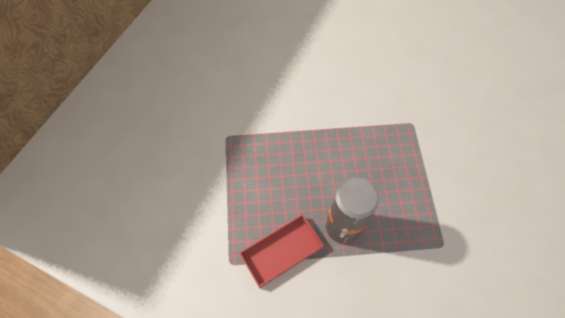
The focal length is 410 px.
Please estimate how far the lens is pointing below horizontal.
Approx. 65°.
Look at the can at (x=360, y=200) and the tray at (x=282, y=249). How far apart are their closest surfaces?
Approx. 0.017 metres.
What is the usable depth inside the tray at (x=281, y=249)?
Approx. 0.015 metres.
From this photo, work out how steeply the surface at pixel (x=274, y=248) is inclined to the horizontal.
Approx. 0°.
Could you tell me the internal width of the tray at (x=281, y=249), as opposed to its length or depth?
Approx. 0.052 metres.
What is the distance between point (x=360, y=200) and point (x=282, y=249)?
Approx. 0.165 metres.
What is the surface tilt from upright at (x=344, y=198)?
Approx. 88°.
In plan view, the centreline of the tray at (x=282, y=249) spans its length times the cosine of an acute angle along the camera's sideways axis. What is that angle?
Approx. 32°.
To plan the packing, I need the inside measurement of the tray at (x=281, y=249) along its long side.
Approx. 0.105 metres.
